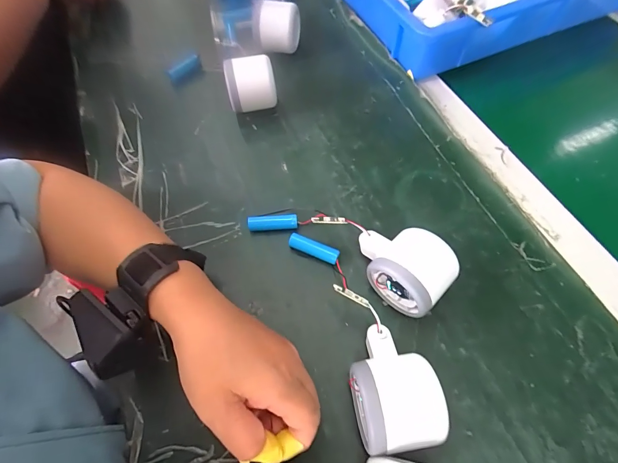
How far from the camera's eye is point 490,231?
33.0 cm

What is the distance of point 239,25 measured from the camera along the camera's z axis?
49.0cm

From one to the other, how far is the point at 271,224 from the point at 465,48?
0.318 m

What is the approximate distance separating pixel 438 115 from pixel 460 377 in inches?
11.41

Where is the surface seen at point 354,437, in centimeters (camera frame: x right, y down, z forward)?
(3.4, 15.6, 25.0)

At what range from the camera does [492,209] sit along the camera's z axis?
339 millimetres

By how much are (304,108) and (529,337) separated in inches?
13.53

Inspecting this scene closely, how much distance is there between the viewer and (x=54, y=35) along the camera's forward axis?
1.508ft

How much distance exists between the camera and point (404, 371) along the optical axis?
24.0 cm

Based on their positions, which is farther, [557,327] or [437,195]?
[437,195]

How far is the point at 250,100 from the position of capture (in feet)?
1.326

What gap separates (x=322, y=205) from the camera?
1.147 ft

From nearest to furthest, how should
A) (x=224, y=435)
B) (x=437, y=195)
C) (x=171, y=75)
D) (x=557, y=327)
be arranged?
(x=224, y=435) < (x=557, y=327) < (x=437, y=195) < (x=171, y=75)

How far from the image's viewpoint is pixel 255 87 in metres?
0.395

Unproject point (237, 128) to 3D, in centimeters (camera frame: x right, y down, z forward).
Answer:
(-8.7, -12.6, 40.3)

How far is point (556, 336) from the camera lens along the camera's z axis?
11.10 inches

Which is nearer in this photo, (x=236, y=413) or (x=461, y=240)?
(x=236, y=413)

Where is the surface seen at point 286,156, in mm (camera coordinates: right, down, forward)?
(-26, -88, 385)

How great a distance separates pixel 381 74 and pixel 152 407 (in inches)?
17.38

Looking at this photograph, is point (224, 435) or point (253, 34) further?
point (253, 34)

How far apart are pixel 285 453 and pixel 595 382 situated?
0.249 m

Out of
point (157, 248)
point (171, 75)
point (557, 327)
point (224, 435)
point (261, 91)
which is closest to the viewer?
point (224, 435)

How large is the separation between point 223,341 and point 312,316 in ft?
0.341
